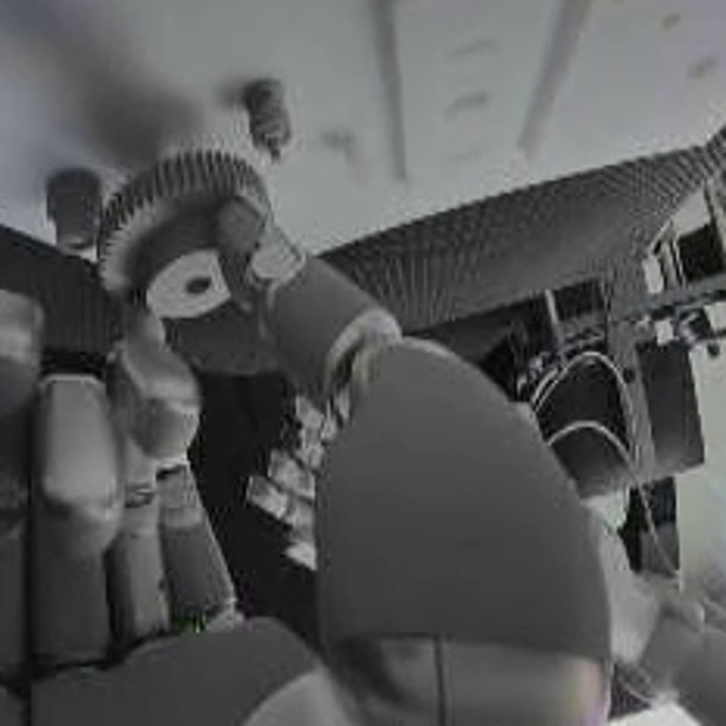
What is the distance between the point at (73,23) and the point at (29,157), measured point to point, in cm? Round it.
Approx. 5cm
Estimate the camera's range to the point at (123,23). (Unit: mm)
Approx. 83mm
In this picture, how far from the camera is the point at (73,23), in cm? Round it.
Approx. 8cm
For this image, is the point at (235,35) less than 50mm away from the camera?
No
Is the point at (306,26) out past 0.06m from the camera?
Yes
